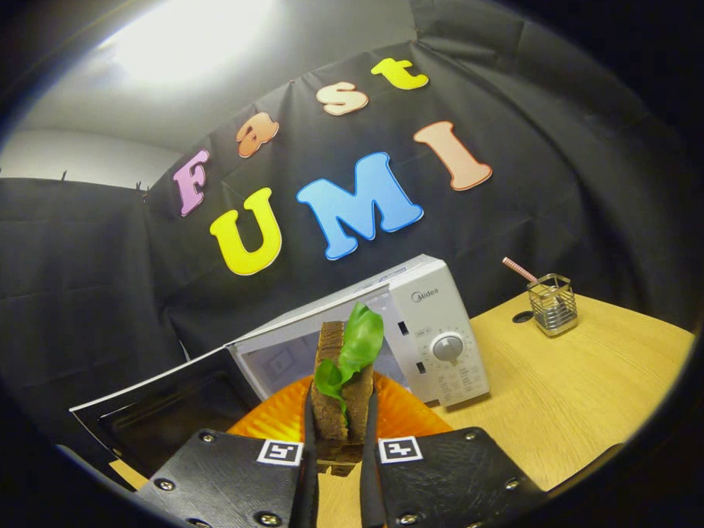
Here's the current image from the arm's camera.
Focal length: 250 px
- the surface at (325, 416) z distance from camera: 9.3 cm
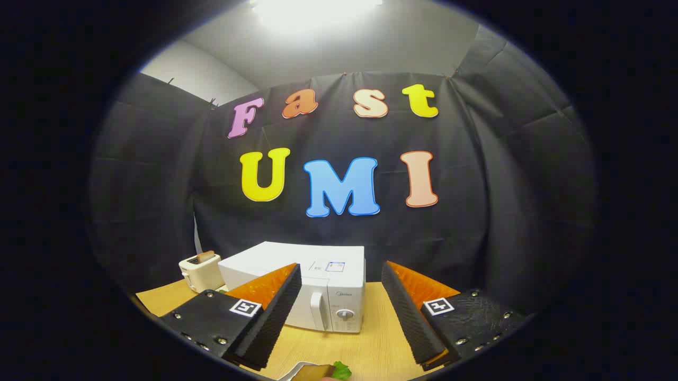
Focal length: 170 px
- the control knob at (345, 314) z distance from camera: 30.0 cm
